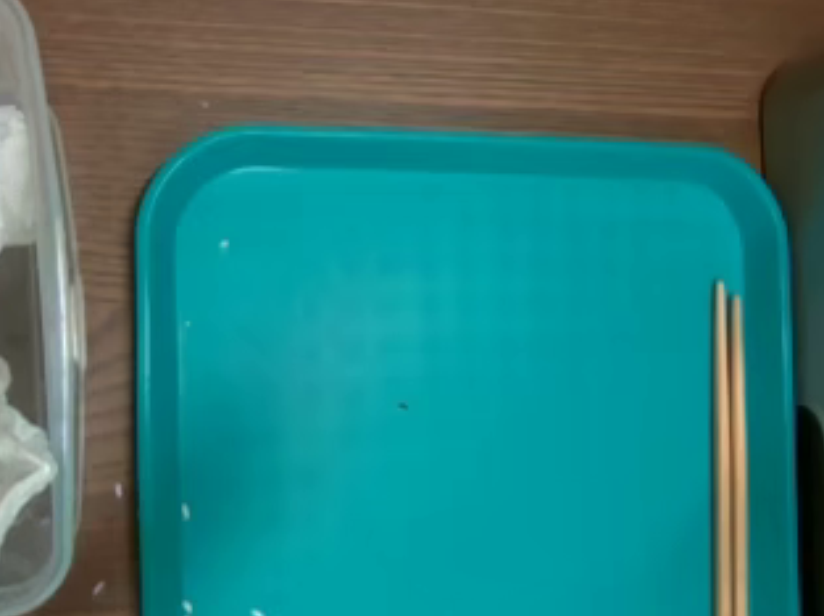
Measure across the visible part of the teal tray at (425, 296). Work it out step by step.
Physical size ≈ 30.3 cm
Opposite edges: (140, 483), (791, 483)
Apparent size = 791 - 140 = 651 px
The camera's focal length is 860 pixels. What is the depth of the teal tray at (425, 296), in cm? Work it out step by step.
Distance = focal length · physical size / apparent size = 860 · 30.3 / 651 = 40.0 cm
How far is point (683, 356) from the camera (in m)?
0.41
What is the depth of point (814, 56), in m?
0.42
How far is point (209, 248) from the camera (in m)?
0.36
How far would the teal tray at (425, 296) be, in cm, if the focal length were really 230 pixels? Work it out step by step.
Distance = focal length · physical size / apparent size = 230 · 30.3 / 651 = 10.7 cm
